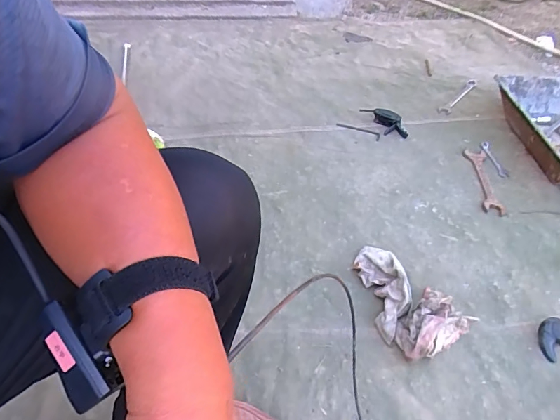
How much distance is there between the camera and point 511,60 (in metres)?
1.39

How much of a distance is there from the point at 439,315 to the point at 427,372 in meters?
0.10

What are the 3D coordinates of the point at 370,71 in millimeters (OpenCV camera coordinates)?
(322, -491, 1418)

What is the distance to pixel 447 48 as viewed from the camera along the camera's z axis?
143.5 centimetres

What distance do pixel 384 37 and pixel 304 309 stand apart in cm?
116.8

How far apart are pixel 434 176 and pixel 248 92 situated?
70.9 centimetres

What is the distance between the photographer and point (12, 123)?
0.691 ft

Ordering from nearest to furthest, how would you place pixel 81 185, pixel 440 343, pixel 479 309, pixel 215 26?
pixel 81 185 → pixel 440 343 → pixel 479 309 → pixel 215 26

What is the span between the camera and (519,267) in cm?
81.5

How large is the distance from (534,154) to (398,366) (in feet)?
2.21

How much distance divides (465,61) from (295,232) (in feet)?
3.07

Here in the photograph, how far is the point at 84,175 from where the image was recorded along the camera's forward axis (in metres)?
0.24

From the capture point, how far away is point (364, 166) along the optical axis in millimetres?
1045

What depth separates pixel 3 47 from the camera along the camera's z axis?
0.19 m

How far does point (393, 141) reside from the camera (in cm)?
111.8

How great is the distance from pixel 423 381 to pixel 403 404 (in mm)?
56

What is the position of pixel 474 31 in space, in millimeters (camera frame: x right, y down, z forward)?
(714, -655, 1475)

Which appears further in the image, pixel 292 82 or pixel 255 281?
pixel 292 82

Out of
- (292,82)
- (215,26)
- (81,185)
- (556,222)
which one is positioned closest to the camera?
(81,185)

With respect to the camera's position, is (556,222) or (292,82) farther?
(292,82)

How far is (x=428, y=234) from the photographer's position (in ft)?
2.91

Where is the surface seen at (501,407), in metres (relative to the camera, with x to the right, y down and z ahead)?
(0.354, 0.315, 0.641)

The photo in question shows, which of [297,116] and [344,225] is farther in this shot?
[297,116]
